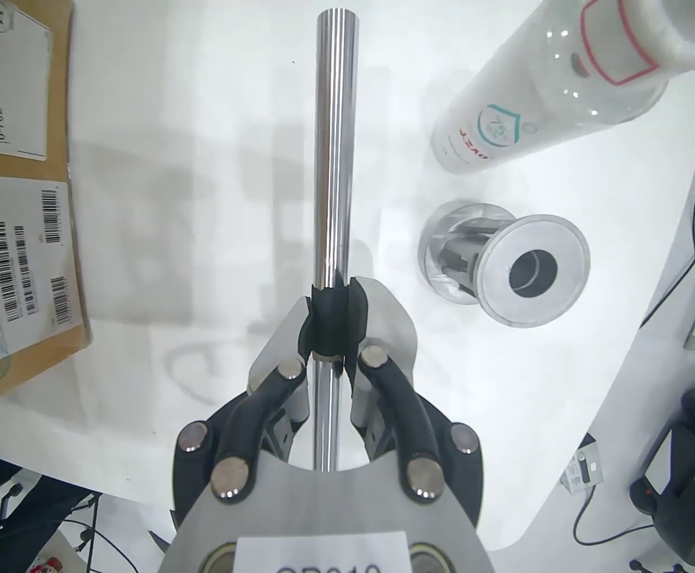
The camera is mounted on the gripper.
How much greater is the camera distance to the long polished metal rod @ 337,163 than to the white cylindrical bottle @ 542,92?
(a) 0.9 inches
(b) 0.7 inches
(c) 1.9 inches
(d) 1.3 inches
d
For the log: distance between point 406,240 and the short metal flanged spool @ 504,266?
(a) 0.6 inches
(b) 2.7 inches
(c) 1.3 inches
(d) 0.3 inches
b
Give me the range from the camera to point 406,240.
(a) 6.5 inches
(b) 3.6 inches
a
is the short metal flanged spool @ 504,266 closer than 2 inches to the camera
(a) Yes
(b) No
b
